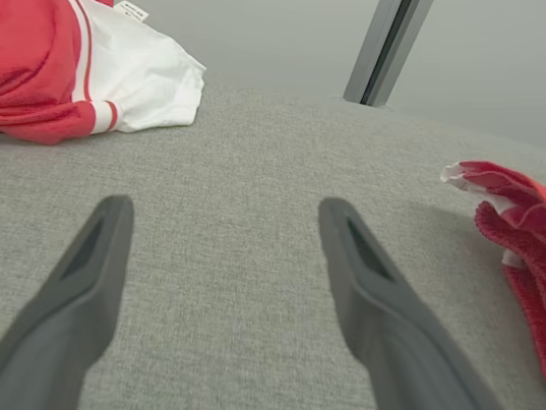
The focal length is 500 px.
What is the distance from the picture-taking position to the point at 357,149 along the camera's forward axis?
1.204ft

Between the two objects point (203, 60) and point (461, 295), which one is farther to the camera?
point (203, 60)

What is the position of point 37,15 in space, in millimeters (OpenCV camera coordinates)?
(-147, -118, 296)

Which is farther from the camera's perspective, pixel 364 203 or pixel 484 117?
pixel 484 117

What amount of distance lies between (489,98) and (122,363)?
0.740 meters

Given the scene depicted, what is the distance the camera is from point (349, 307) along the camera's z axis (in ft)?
0.278

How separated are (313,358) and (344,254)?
0.443 feet

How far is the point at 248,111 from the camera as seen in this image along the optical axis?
373mm

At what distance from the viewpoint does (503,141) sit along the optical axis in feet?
1.490

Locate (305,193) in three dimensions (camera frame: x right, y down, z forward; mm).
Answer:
(19, -7, 300)

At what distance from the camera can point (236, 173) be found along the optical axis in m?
0.299

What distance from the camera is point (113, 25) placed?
0.356 m

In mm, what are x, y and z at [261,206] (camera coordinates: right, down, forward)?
(-6, 0, 280)

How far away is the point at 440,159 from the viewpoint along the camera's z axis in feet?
1.268

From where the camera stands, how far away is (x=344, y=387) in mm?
207

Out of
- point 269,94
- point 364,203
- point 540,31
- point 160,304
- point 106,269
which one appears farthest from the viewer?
point 540,31

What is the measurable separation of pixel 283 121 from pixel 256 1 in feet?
1.216

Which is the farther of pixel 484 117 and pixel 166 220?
pixel 484 117

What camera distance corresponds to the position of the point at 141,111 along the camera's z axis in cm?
31.3

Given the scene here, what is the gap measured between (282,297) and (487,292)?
11.5cm

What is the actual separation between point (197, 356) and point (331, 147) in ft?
0.666

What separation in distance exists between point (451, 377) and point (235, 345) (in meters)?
0.148

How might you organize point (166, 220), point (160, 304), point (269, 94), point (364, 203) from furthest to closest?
point (269, 94) → point (364, 203) → point (166, 220) → point (160, 304)
